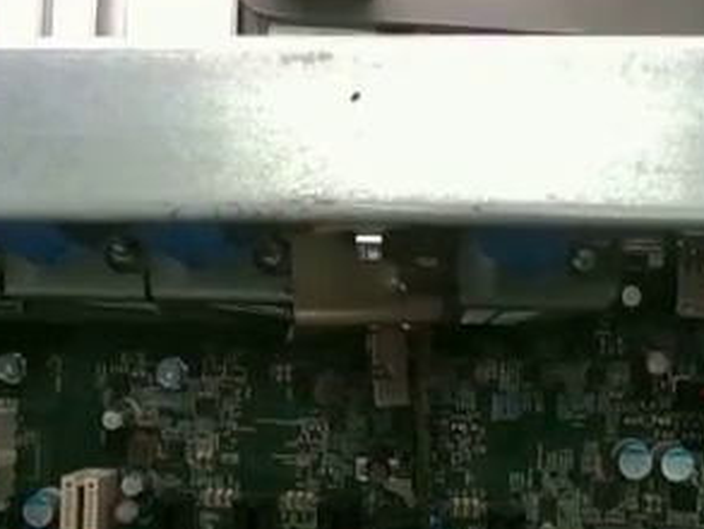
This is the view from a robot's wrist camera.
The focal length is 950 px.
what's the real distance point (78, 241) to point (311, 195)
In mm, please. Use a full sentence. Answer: Taking depth into account, point (78, 241) and point (311, 195) are 49 millimetres apart.
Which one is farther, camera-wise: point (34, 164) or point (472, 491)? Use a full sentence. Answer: Seen from the camera, of point (34, 164) and point (472, 491) the further one is point (472, 491).
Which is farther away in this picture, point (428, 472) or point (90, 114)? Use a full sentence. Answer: Between point (428, 472) and point (90, 114), the more distant from the lens is point (428, 472).
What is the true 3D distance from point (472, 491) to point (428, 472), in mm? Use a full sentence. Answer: Going straight from point (472, 491) to point (428, 472) covers 12 millimetres.
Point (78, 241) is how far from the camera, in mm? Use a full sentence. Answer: The range from the camera to point (78, 241) is 122 millimetres.
